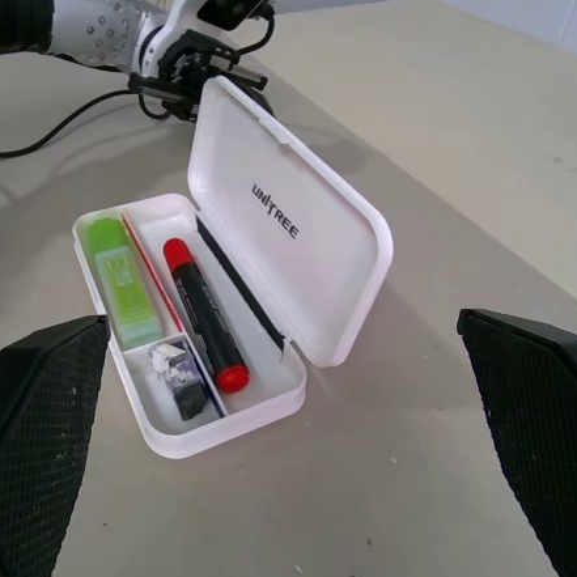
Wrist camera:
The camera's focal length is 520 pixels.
Q: how wide is the green highlighter, more than 1 centimetre?
(a) Yes
(b) No
A: (a)
Q: what is distance between the green highlighter @ column 135, row 319 and the red marker @ column 230, row 372
(a) 3.4 centimetres
(b) 6.6 centimetres
A: (b)
